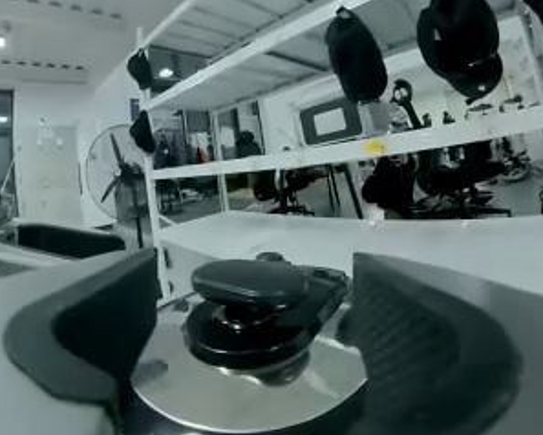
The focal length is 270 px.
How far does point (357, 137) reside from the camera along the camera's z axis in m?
0.928

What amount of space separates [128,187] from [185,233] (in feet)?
3.058

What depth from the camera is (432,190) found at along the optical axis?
188.7 cm

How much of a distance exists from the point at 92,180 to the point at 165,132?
127.52 inches

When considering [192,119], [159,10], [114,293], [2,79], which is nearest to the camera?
[114,293]

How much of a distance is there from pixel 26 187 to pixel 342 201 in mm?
4292

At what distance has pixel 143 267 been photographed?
88 mm

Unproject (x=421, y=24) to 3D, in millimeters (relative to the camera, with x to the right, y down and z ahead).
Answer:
(366, -417, 495)

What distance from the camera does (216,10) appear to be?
45.94 inches

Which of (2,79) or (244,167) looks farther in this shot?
(2,79)

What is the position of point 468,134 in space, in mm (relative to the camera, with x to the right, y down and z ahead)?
(464, -161, 557)

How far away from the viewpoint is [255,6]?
1194 mm

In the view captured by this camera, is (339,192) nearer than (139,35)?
No

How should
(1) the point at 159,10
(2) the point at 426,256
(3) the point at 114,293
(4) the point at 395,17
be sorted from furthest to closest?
(1) the point at 159,10, (2) the point at 426,256, (4) the point at 395,17, (3) the point at 114,293

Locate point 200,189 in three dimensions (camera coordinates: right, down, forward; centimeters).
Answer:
(-143.3, -53.2, 550.1)

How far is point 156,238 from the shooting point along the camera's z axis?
1.661 m

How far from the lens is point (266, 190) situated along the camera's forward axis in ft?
9.787

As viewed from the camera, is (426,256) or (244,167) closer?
(426,256)

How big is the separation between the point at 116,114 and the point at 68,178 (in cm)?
144.5

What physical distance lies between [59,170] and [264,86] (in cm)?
356.8

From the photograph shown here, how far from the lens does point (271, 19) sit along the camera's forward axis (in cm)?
137.7

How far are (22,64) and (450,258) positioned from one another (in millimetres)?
5404

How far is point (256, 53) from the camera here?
2.878 ft
